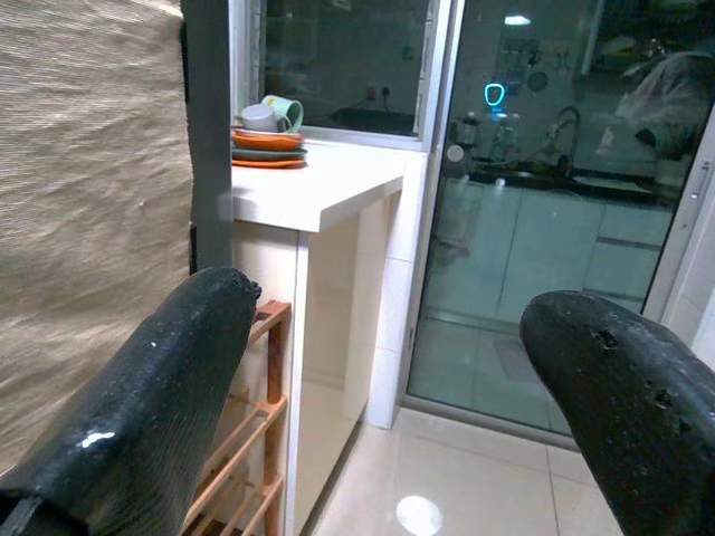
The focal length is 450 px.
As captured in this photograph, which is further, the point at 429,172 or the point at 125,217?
the point at 429,172

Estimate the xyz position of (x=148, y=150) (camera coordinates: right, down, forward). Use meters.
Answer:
(-0.178, -0.096, 0.374)

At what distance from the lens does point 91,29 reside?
31.0 cm

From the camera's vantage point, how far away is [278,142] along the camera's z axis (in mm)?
924

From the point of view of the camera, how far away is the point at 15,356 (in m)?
0.297

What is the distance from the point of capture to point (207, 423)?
0.252ft

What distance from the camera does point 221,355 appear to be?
0.082 m

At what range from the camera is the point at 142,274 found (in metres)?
0.392

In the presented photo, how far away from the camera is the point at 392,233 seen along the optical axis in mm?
1046

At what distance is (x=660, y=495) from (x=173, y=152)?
422 millimetres

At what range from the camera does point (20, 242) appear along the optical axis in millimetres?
288

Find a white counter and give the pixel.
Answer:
[325,190]

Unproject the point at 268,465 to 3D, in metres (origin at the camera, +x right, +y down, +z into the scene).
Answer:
(-0.157, 0.339, 0.765)

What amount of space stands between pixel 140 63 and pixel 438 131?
0.758m

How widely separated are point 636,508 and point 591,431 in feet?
0.041

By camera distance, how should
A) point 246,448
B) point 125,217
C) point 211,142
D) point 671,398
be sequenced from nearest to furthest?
point 671,398 < point 125,217 < point 211,142 < point 246,448

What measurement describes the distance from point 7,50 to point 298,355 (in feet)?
1.778

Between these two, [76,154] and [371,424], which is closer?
[76,154]
